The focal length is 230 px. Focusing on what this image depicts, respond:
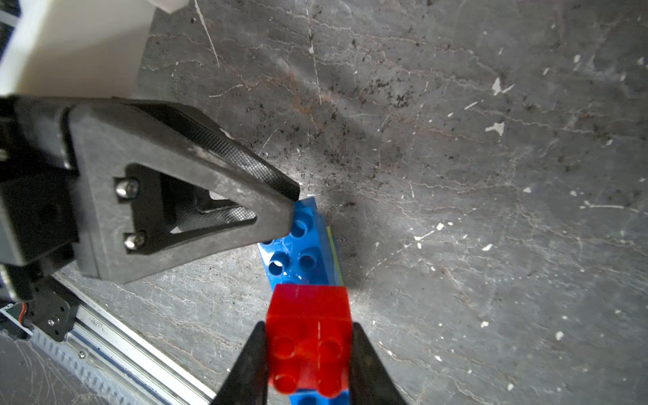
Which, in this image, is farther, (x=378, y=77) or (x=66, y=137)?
(x=378, y=77)

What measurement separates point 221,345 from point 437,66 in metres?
0.31

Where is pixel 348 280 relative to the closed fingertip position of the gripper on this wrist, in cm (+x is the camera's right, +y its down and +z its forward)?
(3.1, 1.3, 10.5)

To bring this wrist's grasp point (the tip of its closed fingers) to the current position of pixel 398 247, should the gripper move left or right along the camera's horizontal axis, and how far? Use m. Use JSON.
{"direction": "right", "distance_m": 0.070}

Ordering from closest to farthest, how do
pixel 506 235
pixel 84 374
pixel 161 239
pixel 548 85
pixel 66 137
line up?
pixel 66 137, pixel 161 239, pixel 548 85, pixel 506 235, pixel 84 374

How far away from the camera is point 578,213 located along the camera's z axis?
6.15 inches

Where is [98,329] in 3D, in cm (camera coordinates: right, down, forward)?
(-26.7, 14.8, 28.3)

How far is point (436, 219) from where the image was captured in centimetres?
17.5

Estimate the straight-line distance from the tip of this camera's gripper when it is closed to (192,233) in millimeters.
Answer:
67

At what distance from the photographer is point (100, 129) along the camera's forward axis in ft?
0.25

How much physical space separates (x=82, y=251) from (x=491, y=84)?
0.24 m

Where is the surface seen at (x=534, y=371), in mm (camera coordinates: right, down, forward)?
(183, 129, 186)

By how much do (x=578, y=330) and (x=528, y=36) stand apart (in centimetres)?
20.2

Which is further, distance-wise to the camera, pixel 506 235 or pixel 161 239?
pixel 506 235

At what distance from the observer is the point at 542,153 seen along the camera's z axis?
0.500ft

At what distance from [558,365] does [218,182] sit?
0.28 meters

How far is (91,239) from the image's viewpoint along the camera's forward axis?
89 millimetres

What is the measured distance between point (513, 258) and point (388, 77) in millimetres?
157

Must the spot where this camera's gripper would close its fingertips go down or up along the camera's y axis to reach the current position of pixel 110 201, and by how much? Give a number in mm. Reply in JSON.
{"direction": "up", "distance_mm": 51}

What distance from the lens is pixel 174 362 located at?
0.883 ft

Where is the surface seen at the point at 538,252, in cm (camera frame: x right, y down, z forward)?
(16.6, 3.4, 16.6)

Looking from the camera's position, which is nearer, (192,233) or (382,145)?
(192,233)

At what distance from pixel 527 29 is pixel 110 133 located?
0.741 ft

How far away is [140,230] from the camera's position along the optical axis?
0.310 ft

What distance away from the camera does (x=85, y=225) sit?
88 mm

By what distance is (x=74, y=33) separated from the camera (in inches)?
3.27

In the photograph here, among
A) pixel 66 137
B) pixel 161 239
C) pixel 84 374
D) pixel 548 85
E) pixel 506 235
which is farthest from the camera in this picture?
pixel 84 374
